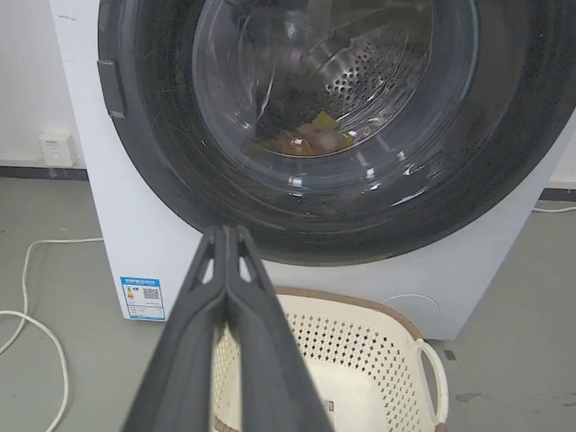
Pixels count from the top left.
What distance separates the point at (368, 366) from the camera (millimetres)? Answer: 624 mm
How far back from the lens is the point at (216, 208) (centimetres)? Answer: 46.6 cm
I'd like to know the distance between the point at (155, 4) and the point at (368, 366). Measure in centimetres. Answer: 60.5 cm
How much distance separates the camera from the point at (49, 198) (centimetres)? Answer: 99.5 cm
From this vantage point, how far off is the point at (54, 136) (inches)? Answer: 38.9 in
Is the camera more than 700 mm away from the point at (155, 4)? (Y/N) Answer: N
